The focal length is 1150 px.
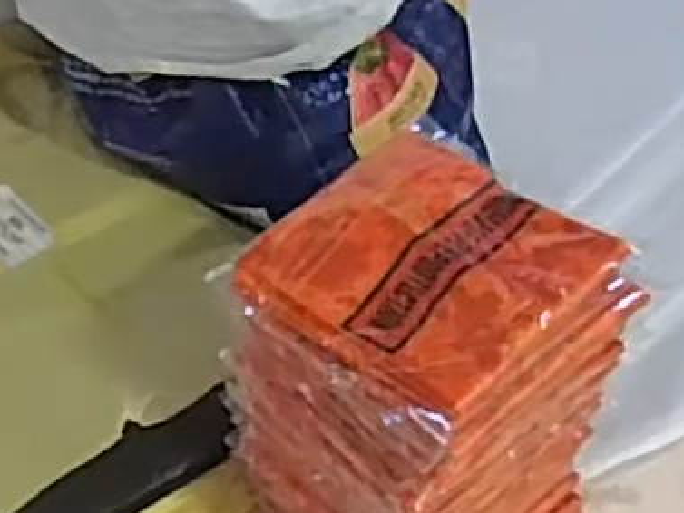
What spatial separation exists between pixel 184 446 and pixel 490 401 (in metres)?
0.219

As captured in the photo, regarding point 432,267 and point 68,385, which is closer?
point 432,267

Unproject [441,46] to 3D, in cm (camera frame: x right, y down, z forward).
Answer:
(6.5, -14.1, 77.2)

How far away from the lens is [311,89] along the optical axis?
0.698 m

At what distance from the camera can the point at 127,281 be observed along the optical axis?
718 mm

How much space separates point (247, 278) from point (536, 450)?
6.48 inches

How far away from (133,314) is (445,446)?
28.6 centimetres

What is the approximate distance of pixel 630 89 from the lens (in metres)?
0.959

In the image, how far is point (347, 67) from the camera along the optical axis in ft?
2.320

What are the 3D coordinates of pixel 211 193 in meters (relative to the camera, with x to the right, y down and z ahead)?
(-0.089, -0.043, 0.765)

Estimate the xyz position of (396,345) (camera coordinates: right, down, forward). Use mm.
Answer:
(21, 36, 486)

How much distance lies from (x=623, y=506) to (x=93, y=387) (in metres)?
0.306

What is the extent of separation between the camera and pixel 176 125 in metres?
0.727

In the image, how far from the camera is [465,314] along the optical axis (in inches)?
19.32

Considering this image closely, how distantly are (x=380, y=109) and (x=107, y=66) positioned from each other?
0.559 feet

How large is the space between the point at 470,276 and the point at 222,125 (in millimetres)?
254

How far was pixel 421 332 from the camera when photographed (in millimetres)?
489

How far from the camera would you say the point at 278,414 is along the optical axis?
1.839 ft

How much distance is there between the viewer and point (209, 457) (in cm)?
63.2
